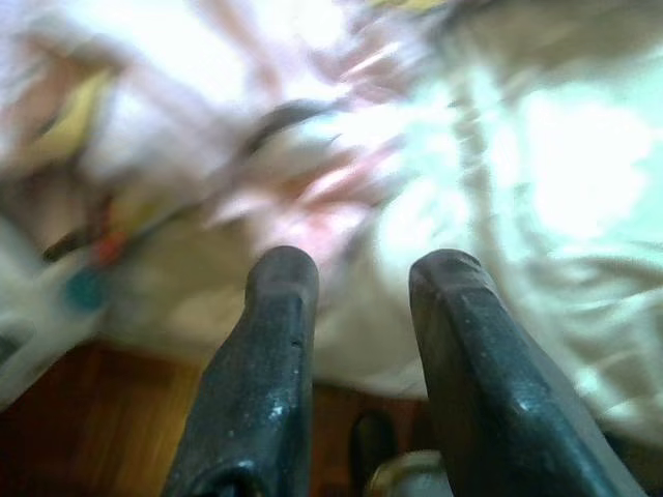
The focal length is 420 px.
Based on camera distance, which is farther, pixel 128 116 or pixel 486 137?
pixel 486 137

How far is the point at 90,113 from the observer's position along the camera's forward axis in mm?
183

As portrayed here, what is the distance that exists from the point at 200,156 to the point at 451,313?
17.0 centimetres

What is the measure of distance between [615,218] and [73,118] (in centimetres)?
31.5

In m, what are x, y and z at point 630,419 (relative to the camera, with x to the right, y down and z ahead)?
(0.202, 0.115, 0.277)

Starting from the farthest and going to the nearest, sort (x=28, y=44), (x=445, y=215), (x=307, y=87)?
(x=445, y=215) → (x=307, y=87) → (x=28, y=44)

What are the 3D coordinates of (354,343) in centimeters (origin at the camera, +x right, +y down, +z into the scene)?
(1.6, 6.3, 27.8)

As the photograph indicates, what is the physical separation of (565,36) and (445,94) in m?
0.107

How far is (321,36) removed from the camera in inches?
9.71

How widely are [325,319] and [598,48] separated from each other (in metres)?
0.280

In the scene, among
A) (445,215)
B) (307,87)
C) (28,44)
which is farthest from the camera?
(445,215)

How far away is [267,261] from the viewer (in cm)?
9.6

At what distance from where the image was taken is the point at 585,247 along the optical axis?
26.4 centimetres

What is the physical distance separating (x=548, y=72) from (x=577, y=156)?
6.7 centimetres

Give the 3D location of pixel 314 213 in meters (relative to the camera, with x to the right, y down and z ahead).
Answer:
(-0.009, -0.020, 0.245)

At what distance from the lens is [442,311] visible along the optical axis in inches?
3.04

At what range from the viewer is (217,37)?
21.1 cm

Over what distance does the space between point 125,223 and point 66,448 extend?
2.859 ft

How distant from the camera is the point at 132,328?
0.292 meters

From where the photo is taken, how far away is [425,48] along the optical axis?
0.265 m

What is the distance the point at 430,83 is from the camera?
28.9 cm

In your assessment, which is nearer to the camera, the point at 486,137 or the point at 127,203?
the point at 127,203

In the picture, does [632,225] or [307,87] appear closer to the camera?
[307,87]
